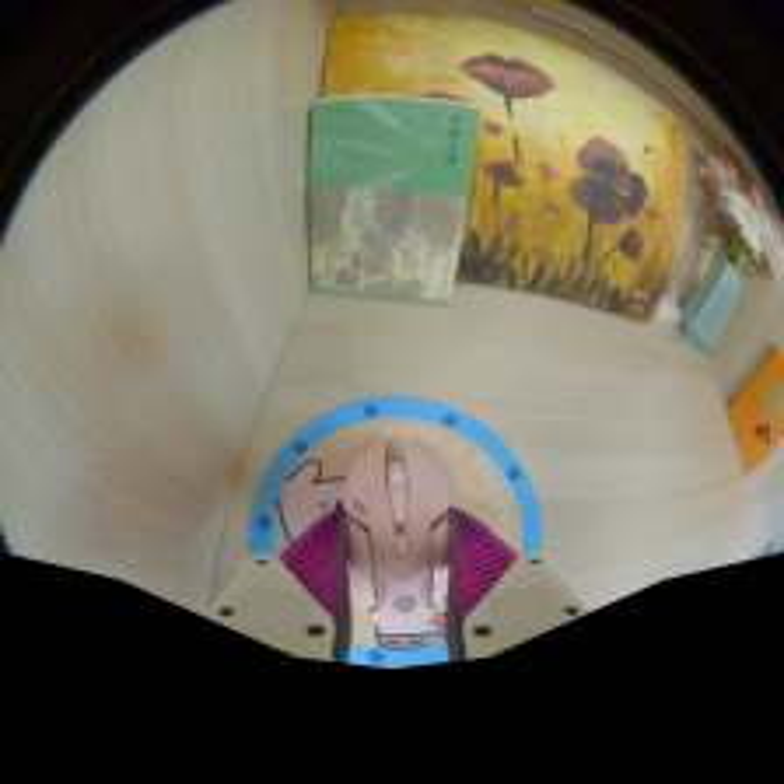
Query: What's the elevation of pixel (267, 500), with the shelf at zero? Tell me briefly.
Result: It's 0 mm up.
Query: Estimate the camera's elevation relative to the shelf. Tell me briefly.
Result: The camera is at 220 mm.
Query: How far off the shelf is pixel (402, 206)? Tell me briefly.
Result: It's 109 mm up.
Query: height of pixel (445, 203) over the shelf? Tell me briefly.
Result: It's 116 mm up.
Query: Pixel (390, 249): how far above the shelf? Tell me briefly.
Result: Its height is 61 mm.
